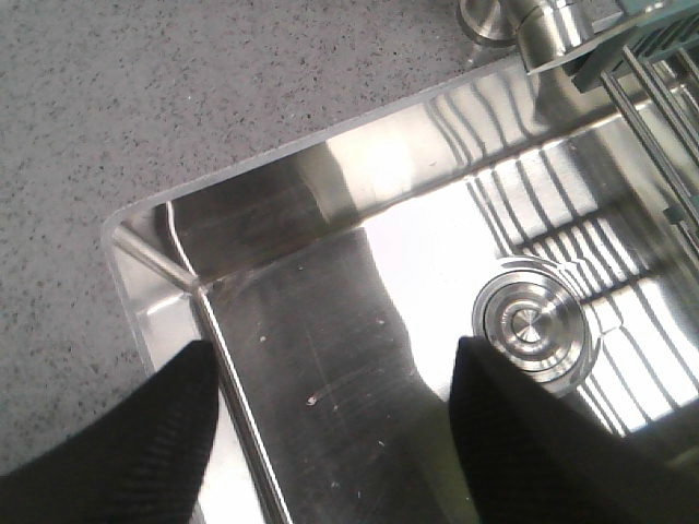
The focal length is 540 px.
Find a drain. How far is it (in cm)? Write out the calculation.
Position in the image: (528, 313)
Endpoints: (490, 280), (590, 360)
Size in pixels = sqrt((590 - 490)^2 + (360 - 280)^2) = 128 px
Real size ≈ 11.9 cm
Depth = focal length * real size / size in pixels = 540 * 11.9 / 128 = 50.2 cm
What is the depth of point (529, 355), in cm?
52.1
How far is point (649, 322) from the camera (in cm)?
53.1
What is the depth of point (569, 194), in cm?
56.3
